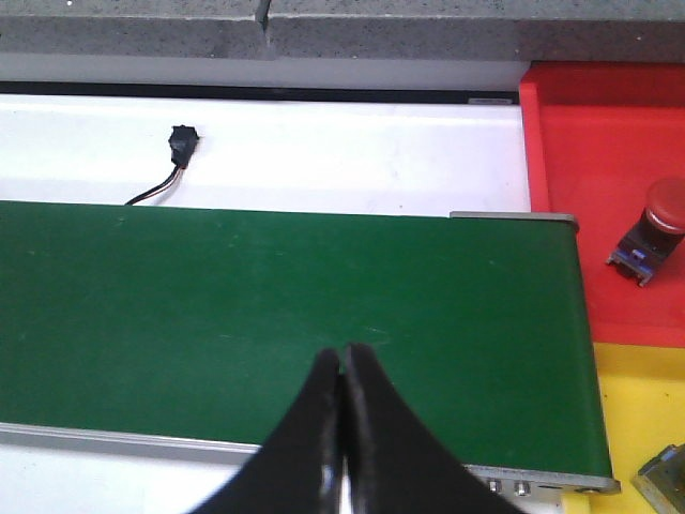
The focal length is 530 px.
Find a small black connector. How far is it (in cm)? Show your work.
Pixel: (184, 138)
Endpoints: (169, 140), (193, 150)
Apparent span = √((193 - 169)² + (150 - 140)²) = 26 px
Physical span ≈ 2.3 cm
Depth = focal length × physical span / apparent span = 530 × 2.3 / 26 = 46.9 cm
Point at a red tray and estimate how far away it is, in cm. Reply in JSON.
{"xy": [605, 123], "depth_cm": 45.4}
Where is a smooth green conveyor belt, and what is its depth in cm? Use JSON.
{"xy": [153, 320], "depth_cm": 31.6}
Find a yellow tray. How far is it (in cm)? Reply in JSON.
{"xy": [640, 377], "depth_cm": 33.8}
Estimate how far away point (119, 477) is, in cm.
33.5
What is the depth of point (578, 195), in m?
0.417
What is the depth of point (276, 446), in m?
0.077
